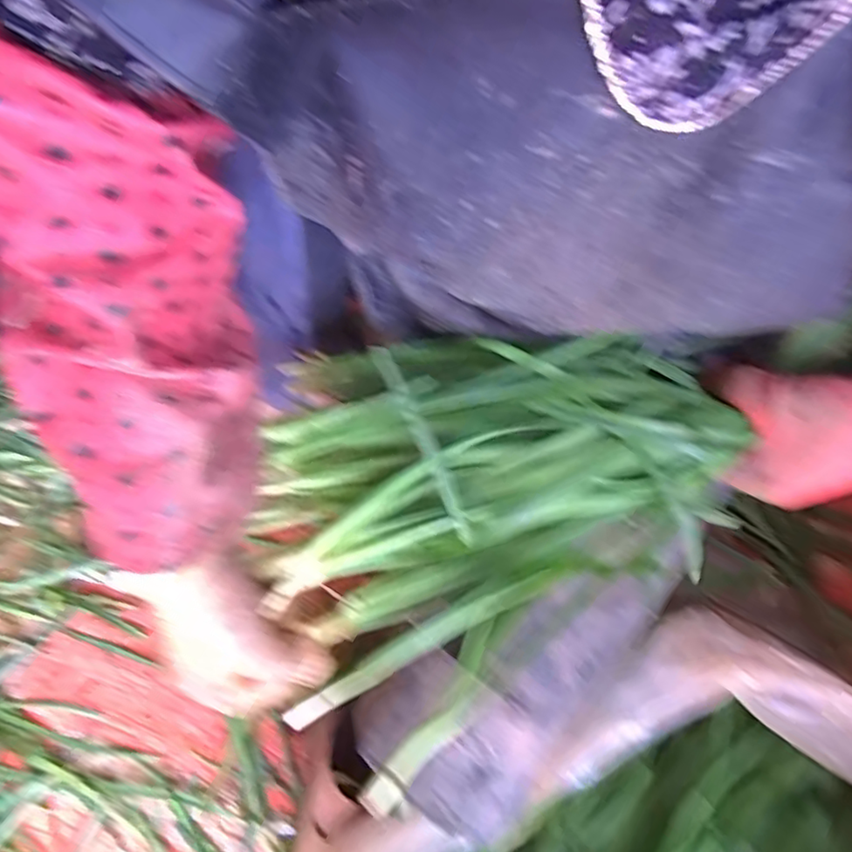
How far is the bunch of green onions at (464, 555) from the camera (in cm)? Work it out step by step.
Edge pixels: (249, 526), (736, 523)
Actual span ≈ 28.8 cm
Span in the image = √((736 - 249)² + (526 - 523)²) = 487 px
Focal length ≈ 610 px
Distance = focal length × actual span / span in the image = 610 × 28.8 / 487 = 36.1 cm
